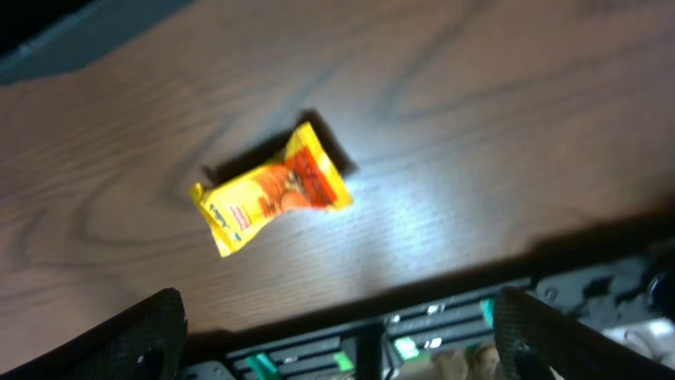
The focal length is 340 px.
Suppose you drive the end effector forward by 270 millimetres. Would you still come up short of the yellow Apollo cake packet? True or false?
False.
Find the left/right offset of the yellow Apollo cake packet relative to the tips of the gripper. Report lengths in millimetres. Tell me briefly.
Roughly 27 millimetres to the left.
